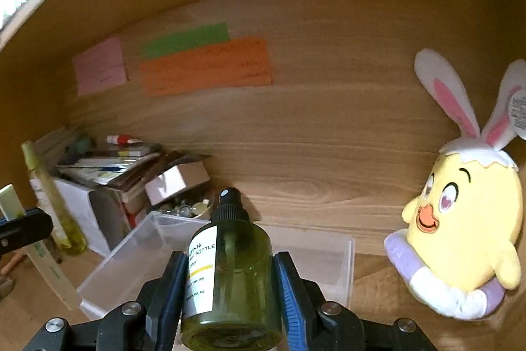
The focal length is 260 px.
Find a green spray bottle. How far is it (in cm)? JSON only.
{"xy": [233, 277], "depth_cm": 9.3}
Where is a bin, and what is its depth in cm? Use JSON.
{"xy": [338, 265], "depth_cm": 26.6}
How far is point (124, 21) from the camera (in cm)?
29.9
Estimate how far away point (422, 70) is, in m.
0.203
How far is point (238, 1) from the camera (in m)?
0.259
